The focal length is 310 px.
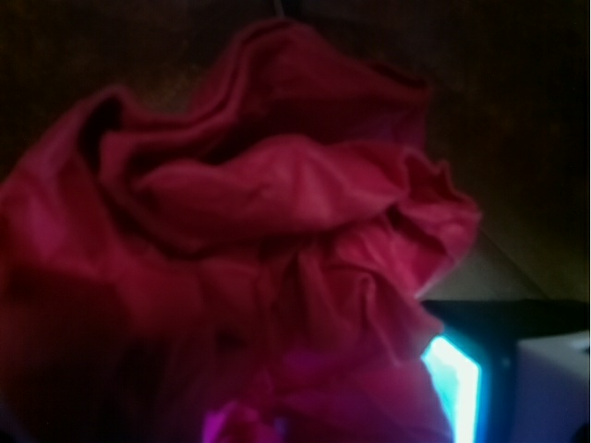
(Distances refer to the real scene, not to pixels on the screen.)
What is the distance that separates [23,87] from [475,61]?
98 mm

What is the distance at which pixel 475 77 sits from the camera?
64 millimetres

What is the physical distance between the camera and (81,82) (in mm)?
65

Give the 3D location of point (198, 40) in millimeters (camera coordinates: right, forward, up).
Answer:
(-19, 66, 42)

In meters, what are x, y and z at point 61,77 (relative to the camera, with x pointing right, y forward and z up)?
(-0.048, 0.062, 0.033)

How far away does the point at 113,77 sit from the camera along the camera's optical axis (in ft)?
0.214

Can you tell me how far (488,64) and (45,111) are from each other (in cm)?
9.7

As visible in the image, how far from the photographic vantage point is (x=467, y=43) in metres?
0.060

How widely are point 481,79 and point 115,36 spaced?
0.263 ft

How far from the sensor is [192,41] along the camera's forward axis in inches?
2.62

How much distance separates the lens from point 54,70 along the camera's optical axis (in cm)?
6.1

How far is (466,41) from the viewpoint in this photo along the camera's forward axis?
0.198 ft

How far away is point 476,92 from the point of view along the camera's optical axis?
0.216 ft

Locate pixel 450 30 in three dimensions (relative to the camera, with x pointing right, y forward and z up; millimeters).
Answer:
(36, 60, 41)

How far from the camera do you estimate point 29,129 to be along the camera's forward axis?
0.063m
